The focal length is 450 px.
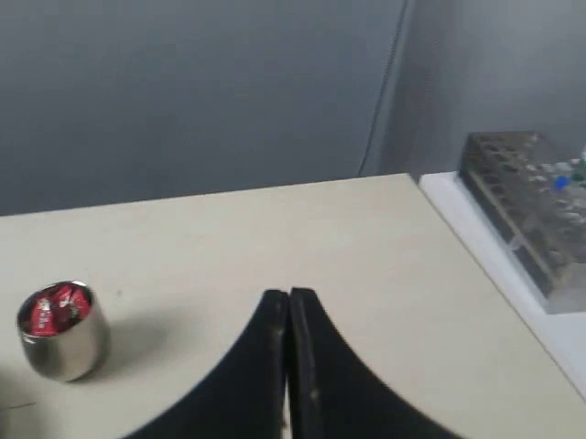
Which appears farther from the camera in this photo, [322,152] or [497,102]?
[322,152]

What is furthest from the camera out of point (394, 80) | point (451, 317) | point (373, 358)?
point (394, 80)

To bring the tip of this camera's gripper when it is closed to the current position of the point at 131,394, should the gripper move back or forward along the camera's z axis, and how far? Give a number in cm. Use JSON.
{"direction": "forward", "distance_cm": 31.4}

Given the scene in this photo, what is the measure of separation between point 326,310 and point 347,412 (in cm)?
46.7

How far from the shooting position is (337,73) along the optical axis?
876 mm

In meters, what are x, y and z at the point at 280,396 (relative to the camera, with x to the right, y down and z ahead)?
(-0.002, 0.031, 0.071)

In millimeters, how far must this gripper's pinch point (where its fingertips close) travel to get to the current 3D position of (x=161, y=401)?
369

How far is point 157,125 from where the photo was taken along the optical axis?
2.759 ft

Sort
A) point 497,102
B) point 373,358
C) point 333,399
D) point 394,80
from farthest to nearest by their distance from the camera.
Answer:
point 394,80, point 497,102, point 373,358, point 333,399

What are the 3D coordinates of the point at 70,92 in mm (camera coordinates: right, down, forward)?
(-372, -182, 767)

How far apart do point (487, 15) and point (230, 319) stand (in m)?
0.66

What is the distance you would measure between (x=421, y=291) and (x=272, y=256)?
0.623 feet

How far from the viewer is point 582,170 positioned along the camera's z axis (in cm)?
59.9

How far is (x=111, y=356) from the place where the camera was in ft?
1.53

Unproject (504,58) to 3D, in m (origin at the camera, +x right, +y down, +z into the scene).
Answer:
(0.355, -0.239, 0.762)

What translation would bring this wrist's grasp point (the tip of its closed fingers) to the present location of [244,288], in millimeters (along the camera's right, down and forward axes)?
(-56, 74, 423)

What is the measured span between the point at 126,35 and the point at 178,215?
320mm

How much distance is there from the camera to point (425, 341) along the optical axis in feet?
1.61

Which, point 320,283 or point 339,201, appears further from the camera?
point 339,201

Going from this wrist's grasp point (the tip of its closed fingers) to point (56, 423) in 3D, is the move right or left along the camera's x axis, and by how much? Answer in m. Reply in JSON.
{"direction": "left", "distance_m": 0.212}

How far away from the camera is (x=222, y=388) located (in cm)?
7.2

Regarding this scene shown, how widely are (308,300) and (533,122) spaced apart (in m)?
0.75

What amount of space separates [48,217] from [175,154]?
29.3 centimetres

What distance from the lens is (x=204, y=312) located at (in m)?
0.51

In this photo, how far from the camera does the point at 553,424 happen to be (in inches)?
16.57

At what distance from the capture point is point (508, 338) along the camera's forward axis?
1.625 ft

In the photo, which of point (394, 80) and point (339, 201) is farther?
point (394, 80)
